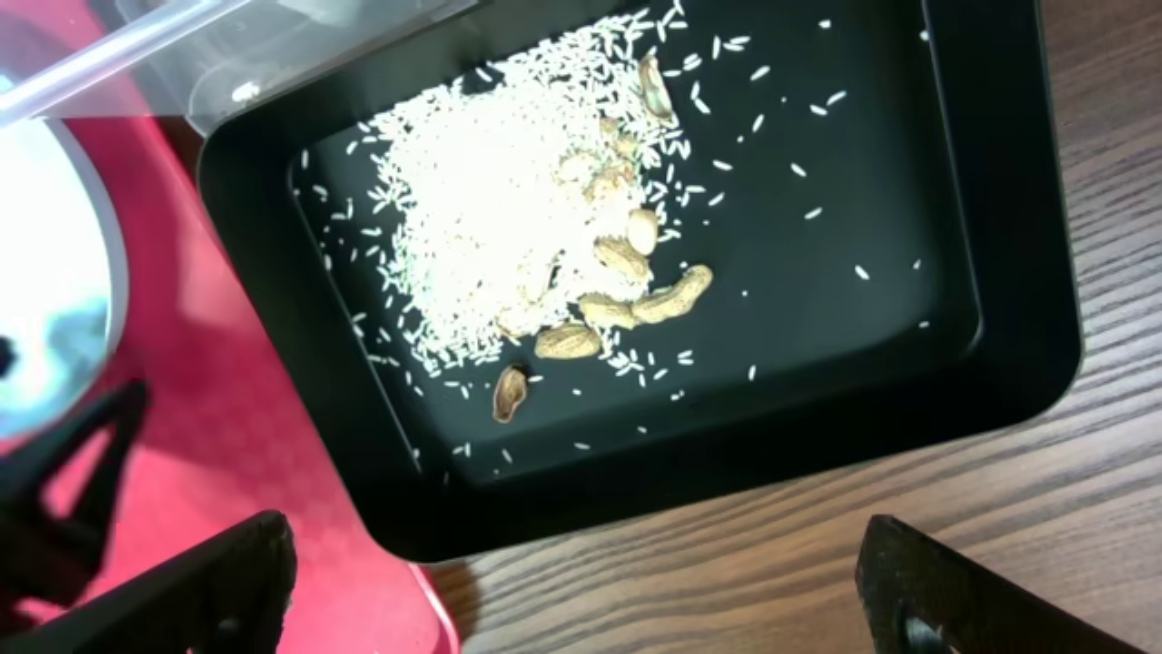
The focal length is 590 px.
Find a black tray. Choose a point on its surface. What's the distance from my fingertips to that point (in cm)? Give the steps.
Where the fingertips would meet: at (574, 541), depth ≈ 9.5 cm
Black tray: at (908, 220), depth ≈ 21.9 cm
Ahead = object depth - fingertip depth = 21.9 - 9.5 = 12.4 cm
Right of the fingertips ≈ 12.5 cm
Down from the fingertips ≈ -7.4 cm
Distance = sqrt(ahead^2 + right^2 + down^2) = sqrt(12.4^2 + 12.5^2 + (-7.4)^2) = 19.1 cm
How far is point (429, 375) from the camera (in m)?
0.259
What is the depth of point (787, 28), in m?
0.205
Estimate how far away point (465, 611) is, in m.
0.298
